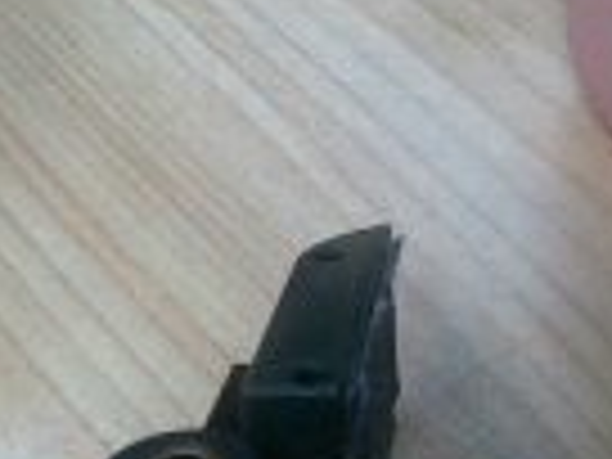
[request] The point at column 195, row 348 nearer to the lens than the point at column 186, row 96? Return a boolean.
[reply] true
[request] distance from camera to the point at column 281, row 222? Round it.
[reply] 5 in
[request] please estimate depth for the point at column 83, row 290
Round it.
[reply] 5 in
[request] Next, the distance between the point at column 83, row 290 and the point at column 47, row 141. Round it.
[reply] 1 in
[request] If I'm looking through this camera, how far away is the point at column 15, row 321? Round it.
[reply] 5 in
